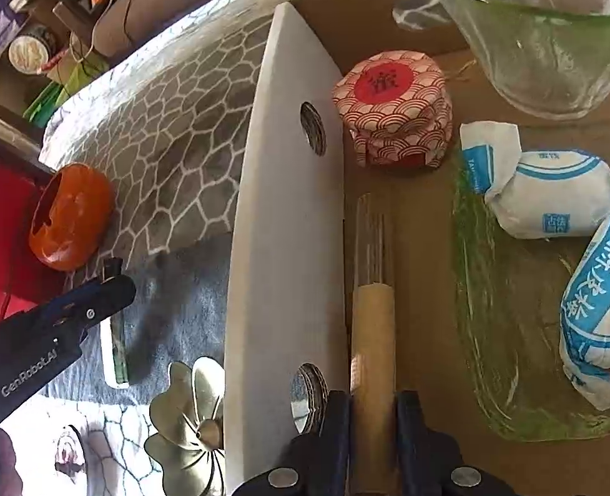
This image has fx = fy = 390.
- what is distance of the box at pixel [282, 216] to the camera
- Approx. 4.9 inches
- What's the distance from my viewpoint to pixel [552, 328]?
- Approx. 4.2 inches
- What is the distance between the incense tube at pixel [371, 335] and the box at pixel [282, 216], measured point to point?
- Approx. 1.9 inches
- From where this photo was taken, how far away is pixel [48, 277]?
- Approx. 11.9 inches
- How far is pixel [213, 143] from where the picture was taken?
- Approx. 10.1 inches
